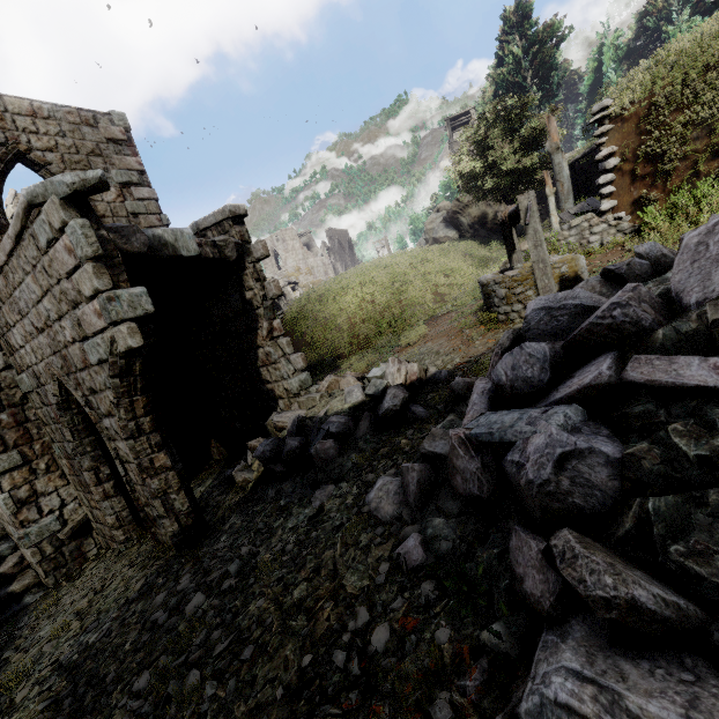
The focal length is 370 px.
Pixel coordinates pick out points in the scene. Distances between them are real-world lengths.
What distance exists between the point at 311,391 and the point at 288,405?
67 cm

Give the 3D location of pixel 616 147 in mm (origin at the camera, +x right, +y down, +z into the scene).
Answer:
(5655, -4656, 8062)

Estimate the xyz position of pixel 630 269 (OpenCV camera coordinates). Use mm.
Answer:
(3657, -1207, 4956)

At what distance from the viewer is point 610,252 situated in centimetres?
799

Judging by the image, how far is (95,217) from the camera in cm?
480

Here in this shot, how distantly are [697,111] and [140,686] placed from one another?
12204mm

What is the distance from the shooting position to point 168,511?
578 centimetres

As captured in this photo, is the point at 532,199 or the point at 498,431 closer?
the point at 498,431

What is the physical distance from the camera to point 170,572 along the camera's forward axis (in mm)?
5349

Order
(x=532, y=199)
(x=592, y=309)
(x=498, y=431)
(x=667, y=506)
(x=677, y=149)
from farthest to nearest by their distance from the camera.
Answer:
(x=677, y=149), (x=532, y=199), (x=592, y=309), (x=498, y=431), (x=667, y=506)

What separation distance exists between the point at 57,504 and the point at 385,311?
10.9 meters

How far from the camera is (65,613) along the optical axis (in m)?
6.22

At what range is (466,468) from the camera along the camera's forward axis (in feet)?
10.5

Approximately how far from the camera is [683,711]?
4.29 feet

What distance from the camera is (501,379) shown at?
368 centimetres

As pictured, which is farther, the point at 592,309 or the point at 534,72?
the point at 534,72

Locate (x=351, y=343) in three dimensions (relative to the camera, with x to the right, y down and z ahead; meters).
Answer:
(-0.28, -0.62, 14.55)

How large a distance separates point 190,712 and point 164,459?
345 cm

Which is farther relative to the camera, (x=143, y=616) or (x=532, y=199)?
(x=532, y=199)

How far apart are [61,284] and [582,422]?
21.5 ft

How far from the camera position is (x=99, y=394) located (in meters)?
5.82

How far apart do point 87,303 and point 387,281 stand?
11.1 metres

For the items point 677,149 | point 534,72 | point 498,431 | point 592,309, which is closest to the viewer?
point 498,431
